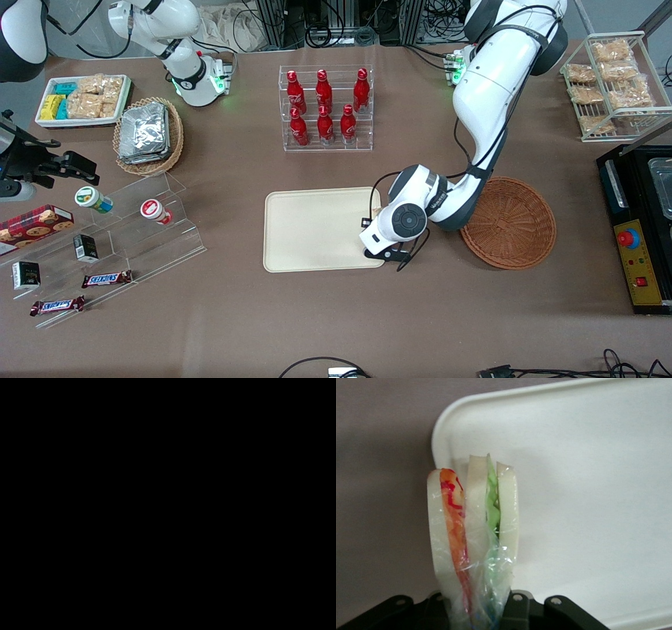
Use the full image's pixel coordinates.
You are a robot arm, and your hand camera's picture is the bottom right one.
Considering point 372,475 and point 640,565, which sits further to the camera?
point 640,565

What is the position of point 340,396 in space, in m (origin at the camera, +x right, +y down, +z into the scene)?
(-0.110, -0.072, 0.149)

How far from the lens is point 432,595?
0.116 meters

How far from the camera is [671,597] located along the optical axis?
0.259 m

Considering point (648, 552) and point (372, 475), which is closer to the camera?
point (372, 475)

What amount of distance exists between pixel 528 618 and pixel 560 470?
125 mm

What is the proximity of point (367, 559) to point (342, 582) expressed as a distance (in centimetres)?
3.5

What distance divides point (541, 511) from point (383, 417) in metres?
0.142

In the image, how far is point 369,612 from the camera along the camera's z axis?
10.3 cm

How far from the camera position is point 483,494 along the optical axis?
120 millimetres

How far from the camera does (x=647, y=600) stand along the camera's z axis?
255 millimetres

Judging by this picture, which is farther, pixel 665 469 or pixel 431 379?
pixel 665 469

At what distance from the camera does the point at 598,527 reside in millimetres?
212

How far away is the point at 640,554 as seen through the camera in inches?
9.07

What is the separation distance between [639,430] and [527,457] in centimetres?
9.5

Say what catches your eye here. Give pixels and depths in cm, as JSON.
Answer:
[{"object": "cream tray", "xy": [592, 481], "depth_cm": 19.4}, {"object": "sandwich", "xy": [472, 539], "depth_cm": 11.0}]

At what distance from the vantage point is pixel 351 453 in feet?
0.533

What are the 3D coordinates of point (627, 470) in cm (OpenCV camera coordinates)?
(10.7, -2.9, 19.5)
